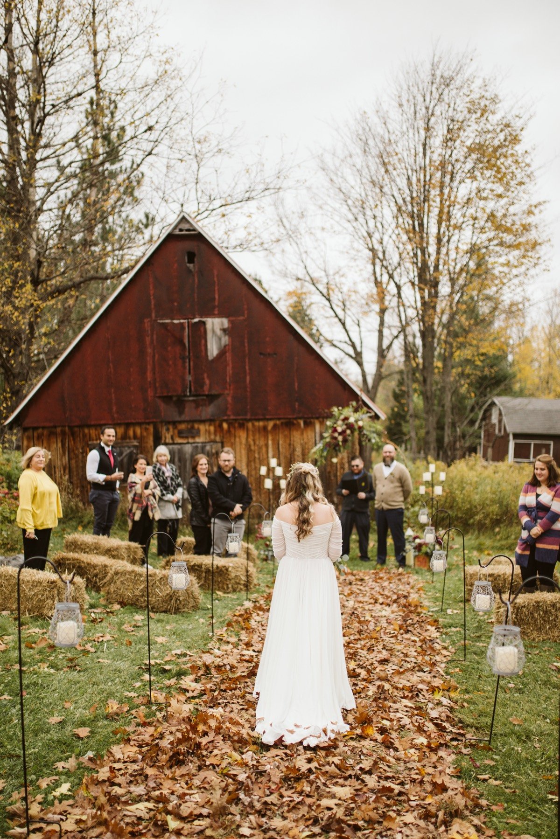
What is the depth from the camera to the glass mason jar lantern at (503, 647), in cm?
402.7
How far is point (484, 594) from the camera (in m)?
5.348
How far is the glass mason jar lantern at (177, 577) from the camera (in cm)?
615.6
